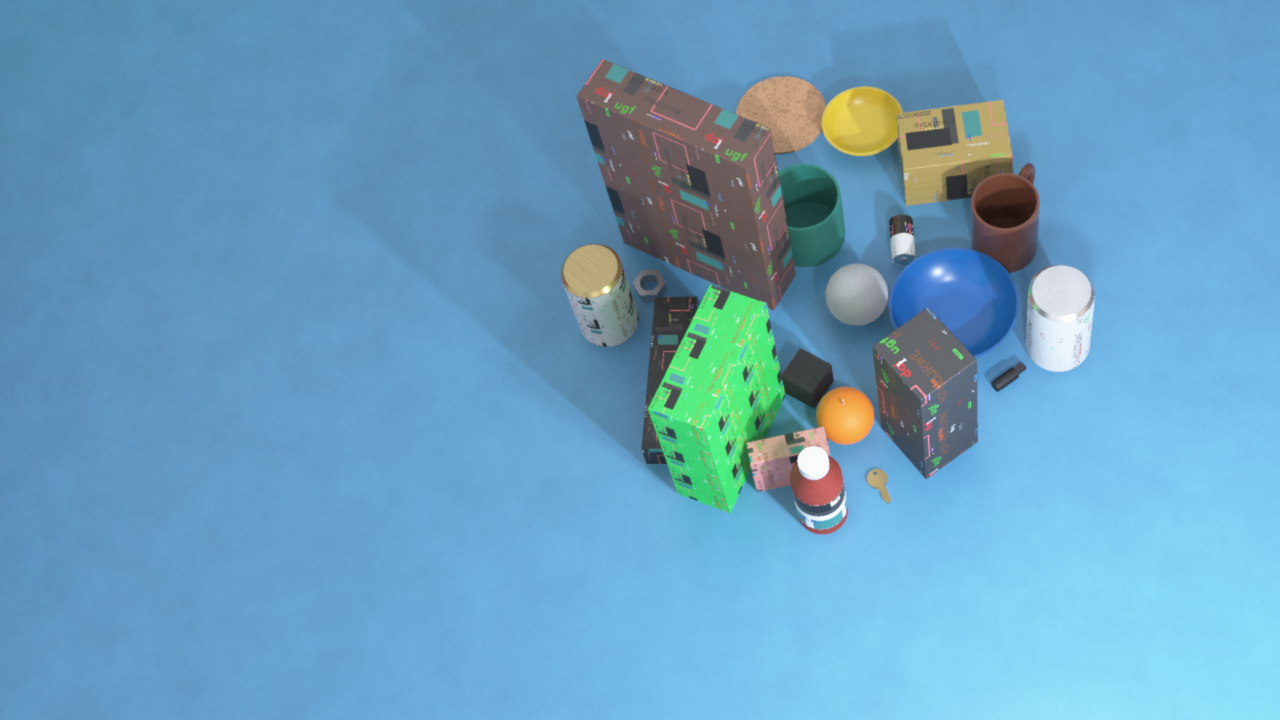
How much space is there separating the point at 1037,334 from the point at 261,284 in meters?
0.89

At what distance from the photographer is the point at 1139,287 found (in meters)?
2.10

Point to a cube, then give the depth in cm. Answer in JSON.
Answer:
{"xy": [807, 378], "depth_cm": 206.8}

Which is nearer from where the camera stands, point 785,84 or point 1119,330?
point 1119,330

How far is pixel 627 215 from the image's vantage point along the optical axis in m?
2.15

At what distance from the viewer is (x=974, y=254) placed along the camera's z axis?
83.06 inches

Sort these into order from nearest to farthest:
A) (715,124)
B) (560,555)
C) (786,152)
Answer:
(715,124) → (560,555) → (786,152)

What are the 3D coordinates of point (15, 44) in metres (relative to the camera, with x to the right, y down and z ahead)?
(-0.794, -0.401, 2.497)

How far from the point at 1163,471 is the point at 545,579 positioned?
0.65 meters

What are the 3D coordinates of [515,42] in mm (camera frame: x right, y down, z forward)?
(-151, -384, 2375)

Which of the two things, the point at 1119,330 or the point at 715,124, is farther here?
the point at 1119,330

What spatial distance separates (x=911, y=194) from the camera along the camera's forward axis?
2167 millimetres

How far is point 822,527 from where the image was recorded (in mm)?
2011

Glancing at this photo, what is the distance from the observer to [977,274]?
6.950 feet

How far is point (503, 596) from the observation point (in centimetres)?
205.3

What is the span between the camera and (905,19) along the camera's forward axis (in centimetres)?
230.2

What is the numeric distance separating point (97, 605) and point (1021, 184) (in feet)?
3.58

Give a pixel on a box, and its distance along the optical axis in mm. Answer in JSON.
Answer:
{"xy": [781, 456], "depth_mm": 1996}

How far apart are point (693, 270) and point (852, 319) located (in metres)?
0.20
